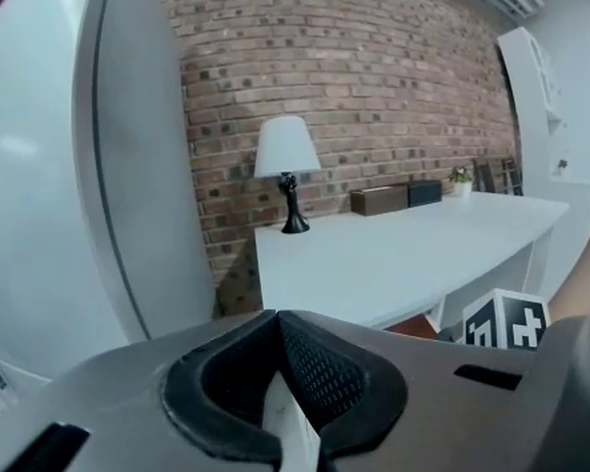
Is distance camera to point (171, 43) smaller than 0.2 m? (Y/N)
N
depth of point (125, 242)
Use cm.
21.6 cm
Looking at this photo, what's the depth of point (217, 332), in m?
0.084 m
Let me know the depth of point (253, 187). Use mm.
731 mm
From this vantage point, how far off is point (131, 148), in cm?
23.5 cm
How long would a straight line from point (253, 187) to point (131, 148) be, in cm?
50.8 cm
